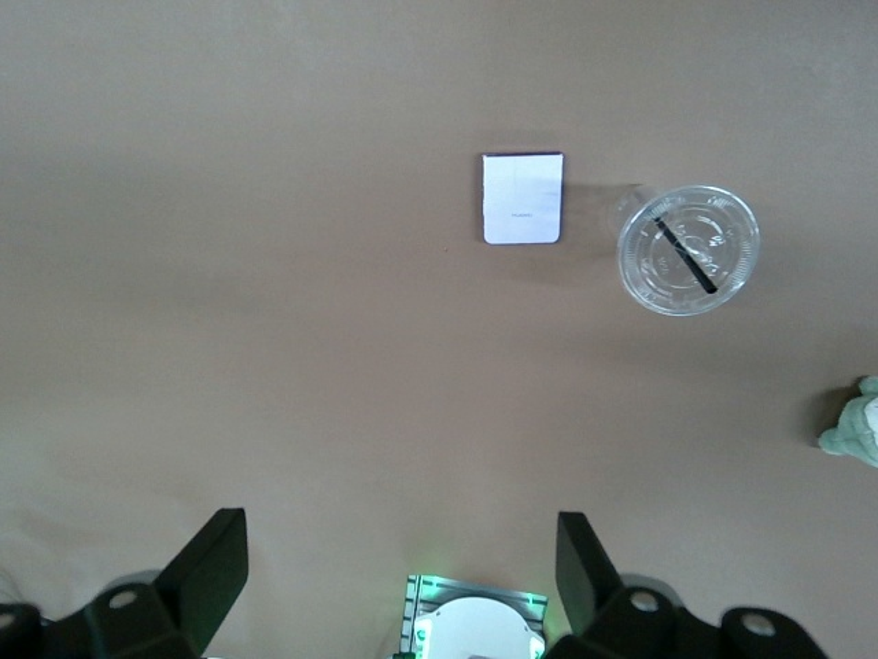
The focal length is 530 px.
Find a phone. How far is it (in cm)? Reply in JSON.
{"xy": [521, 199], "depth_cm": 51.0}
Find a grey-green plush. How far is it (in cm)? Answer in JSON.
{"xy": [858, 427], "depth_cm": 52.8}
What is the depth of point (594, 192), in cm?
51.5
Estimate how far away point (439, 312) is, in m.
0.581
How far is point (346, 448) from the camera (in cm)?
66.9
